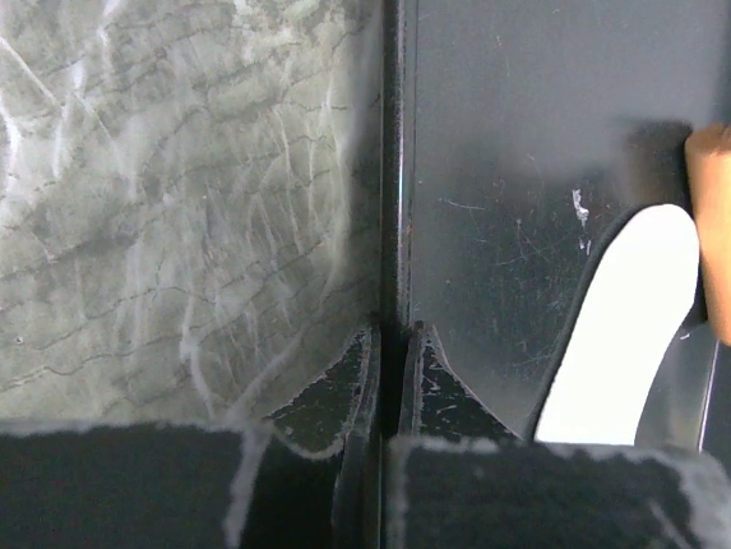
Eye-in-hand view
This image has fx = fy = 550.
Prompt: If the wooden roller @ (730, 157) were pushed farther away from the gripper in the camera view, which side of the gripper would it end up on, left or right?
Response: Right.

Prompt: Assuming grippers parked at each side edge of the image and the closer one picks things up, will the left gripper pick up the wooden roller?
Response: No.

